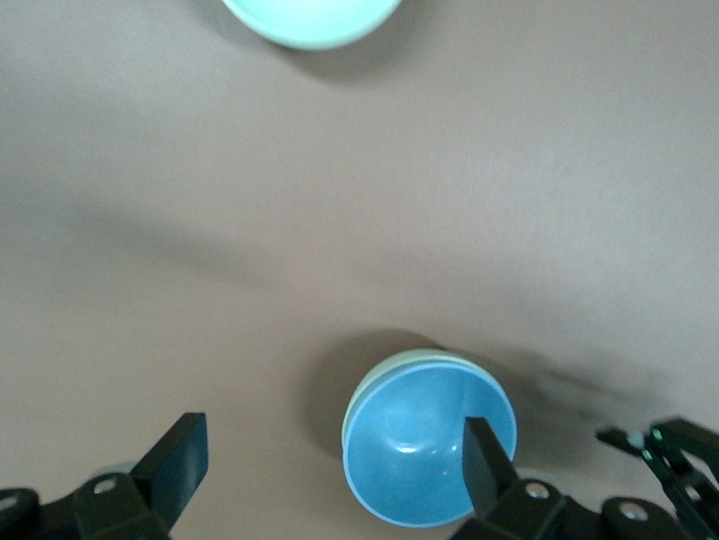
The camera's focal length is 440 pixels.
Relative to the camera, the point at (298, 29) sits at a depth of 11.4 inches.
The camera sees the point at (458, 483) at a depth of 13.6 inches.
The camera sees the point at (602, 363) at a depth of 15.5 inches.
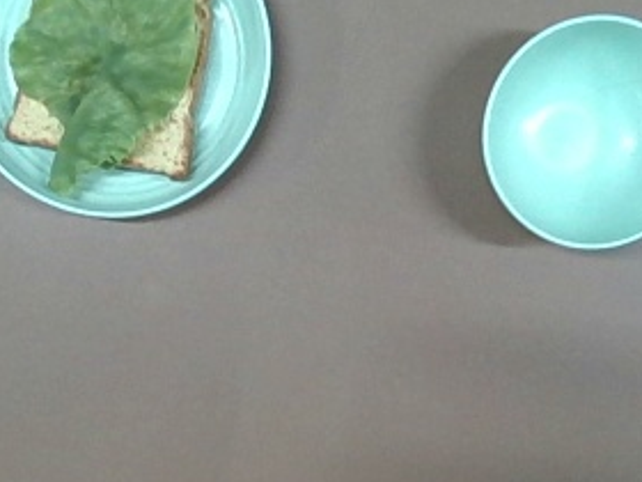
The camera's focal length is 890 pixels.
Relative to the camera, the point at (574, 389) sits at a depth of 23.6 inches.
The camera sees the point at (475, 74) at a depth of 23.3 inches.
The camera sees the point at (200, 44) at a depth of 22.2 inches.
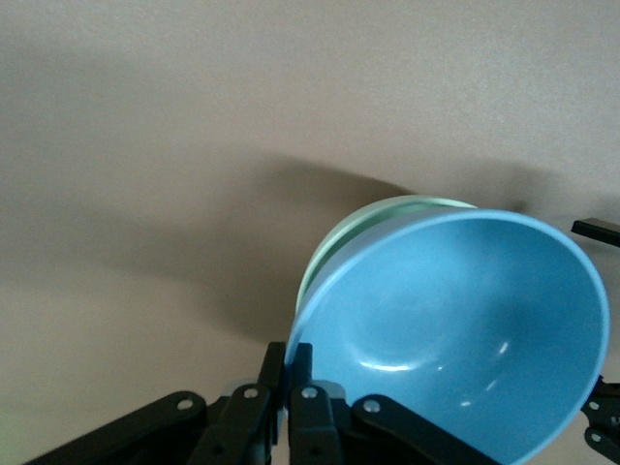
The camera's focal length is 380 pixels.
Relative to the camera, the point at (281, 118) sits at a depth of 8.7 inches.
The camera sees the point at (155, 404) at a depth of 4.4 inches.
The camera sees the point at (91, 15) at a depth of 7.7 inches.
